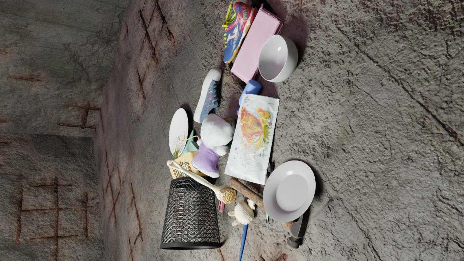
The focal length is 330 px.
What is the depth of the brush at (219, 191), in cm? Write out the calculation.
Edge pixels: (167, 160), (234, 199)
Actual size across the line of sight: about 26.9 cm
Size in pixels = sqrt((234 - 167)^2 + (199 - 160)^2) = 78 px
Depth = focal length * actual size / size in pixels = 330 * 26.9 / 78 = 113.8 cm
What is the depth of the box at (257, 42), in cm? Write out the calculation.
Edge pixels: (273, 14), (240, 79)
Actual size across the line of sight: about 24.3 cm
Size in pixels = sqrt((273 - 240)^2 + (79 - 14)^2) = 73 px
Depth = focal length * actual size / size in pixels = 330 * 24.3 / 73 = 109.8 cm
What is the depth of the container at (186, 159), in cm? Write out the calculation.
Edge pixels: (193, 135), (203, 176)
Actual size across the line of sight: about 16.7 cm
Size in pixels = sqrt((203 - 193)^2 + (176 - 135)^2) = 42 px
Depth = focal length * actual size / size in pixels = 330 * 16.7 / 42 = 131.2 cm
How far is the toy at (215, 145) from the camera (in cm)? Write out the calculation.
Edge pixels: (221, 117), (202, 173)
Actual size across the line of sight: about 20.4 cm
Size in pixels = sqrt((221 - 202)^2 + (173 - 117)^2) = 59 px
Depth = focal length * actual size / size in pixels = 330 * 20.4 / 59 = 114.1 cm
